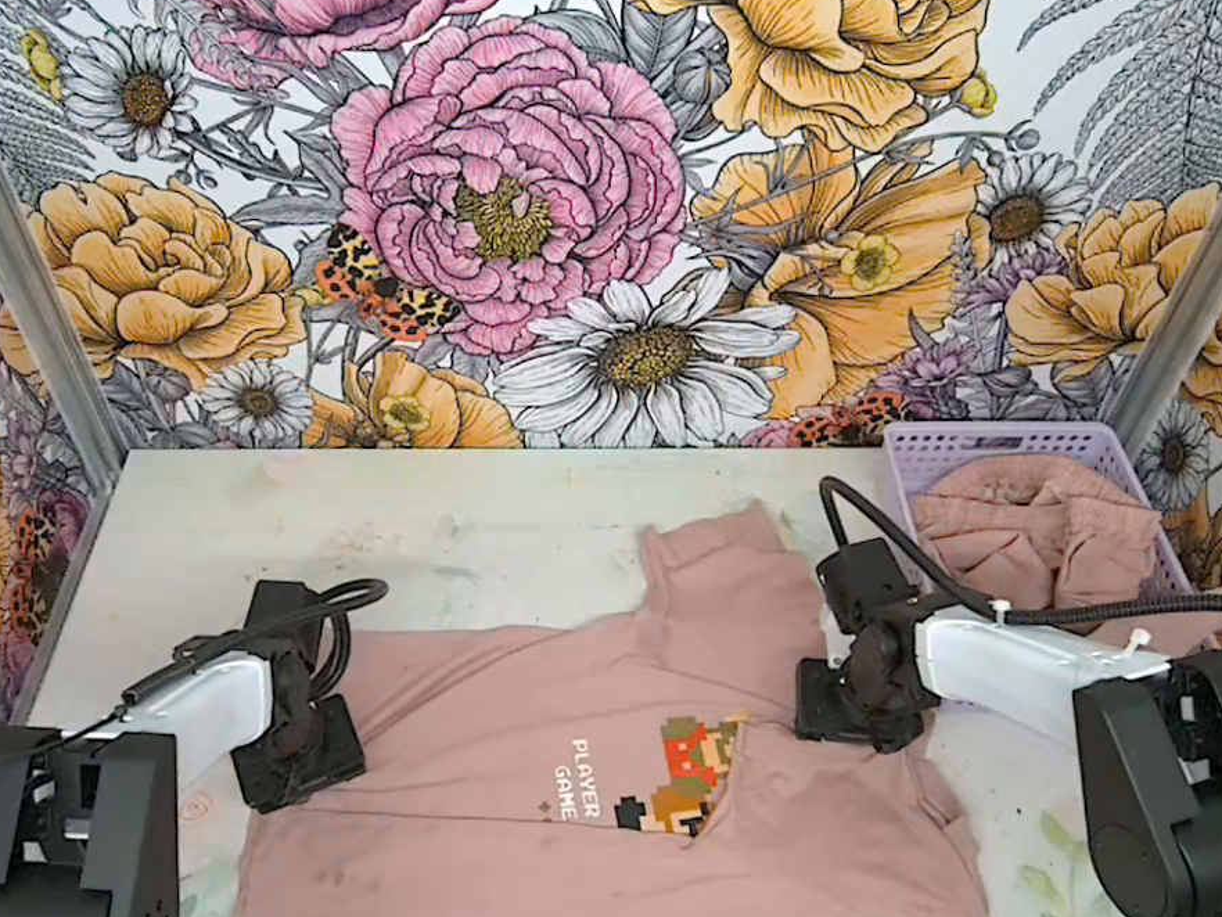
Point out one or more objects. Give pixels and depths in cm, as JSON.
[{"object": "pink garments in basket", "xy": [1025, 529], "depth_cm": 107.4}, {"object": "lilac perforated plastic basket", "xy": [916, 449], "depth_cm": 118.0}]
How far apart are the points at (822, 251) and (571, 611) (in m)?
0.45
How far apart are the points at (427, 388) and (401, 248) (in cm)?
18.5
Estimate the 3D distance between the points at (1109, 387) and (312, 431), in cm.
93.2
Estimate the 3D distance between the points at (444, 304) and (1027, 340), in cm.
63.9
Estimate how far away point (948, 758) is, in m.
0.99
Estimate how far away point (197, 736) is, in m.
0.60
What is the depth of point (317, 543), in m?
1.16
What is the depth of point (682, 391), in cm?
120.9
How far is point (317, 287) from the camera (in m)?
1.10
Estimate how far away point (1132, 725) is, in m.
0.53
